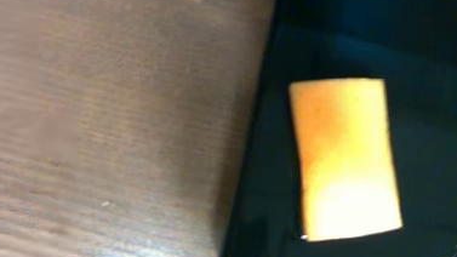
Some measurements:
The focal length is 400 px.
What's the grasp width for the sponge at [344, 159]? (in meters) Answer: About 0.057 m across.
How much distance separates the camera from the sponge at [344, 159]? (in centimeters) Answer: Around 23.1 cm.
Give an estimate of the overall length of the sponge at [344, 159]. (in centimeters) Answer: I'd guess 9.3 cm.
